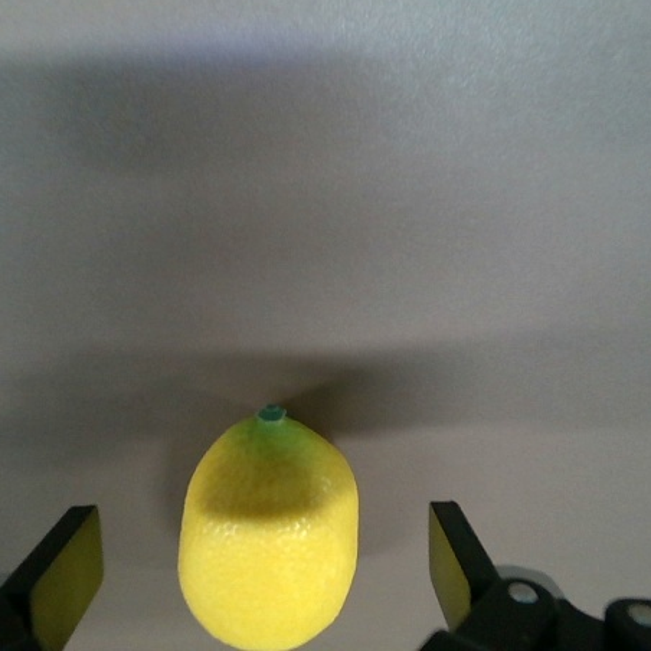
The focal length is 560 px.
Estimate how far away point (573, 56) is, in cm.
15.6
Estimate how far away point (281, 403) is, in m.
0.204
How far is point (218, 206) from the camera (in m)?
0.176
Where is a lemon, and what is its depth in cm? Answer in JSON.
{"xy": [268, 546], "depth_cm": 16.0}
